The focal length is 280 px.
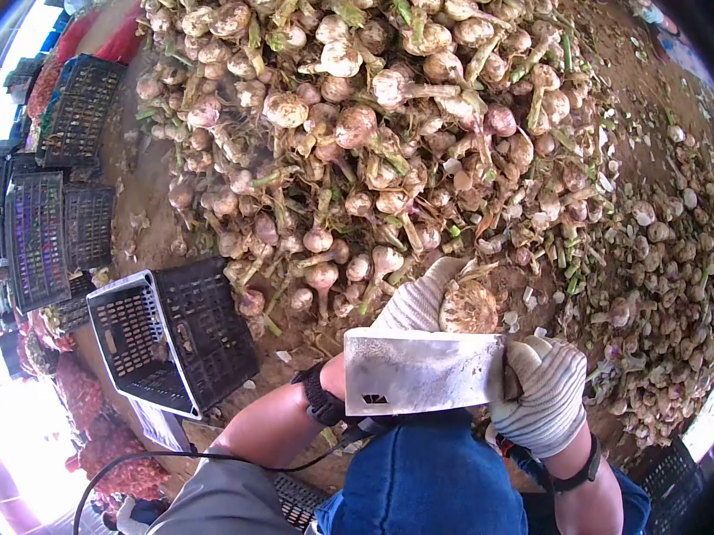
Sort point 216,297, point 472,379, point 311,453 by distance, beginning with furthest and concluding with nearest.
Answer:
point 311,453, point 216,297, point 472,379

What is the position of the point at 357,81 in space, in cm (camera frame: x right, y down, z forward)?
(0.4, -24.0, 29.4)

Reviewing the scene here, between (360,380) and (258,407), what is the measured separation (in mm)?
169

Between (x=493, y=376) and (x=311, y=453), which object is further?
(x=311, y=453)

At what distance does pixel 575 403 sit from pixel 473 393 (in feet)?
0.361

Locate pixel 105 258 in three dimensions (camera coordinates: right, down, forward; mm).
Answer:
(-896, -42, 669)

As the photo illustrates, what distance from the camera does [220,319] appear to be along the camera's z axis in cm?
52.6

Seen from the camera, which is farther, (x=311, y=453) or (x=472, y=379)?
(x=311, y=453)

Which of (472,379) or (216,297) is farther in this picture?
(216,297)

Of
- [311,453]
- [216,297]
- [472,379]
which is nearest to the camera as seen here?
[472,379]

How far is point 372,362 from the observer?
0.498 feet

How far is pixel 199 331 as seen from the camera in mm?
453

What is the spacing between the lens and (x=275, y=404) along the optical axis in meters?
0.241

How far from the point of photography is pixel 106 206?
63.4 cm

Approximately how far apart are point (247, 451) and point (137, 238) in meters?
0.774

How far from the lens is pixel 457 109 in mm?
294

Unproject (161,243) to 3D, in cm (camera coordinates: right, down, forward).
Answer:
(-55.5, -7.5, 63.4)

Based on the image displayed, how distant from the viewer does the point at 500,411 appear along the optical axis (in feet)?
0.591

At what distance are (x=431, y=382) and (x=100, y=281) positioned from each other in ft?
3.774

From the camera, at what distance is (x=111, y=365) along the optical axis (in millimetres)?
480

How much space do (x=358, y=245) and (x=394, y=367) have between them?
0.375 m

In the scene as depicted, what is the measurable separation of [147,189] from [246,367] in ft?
2.062

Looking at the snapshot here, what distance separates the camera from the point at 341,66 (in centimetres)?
25.6
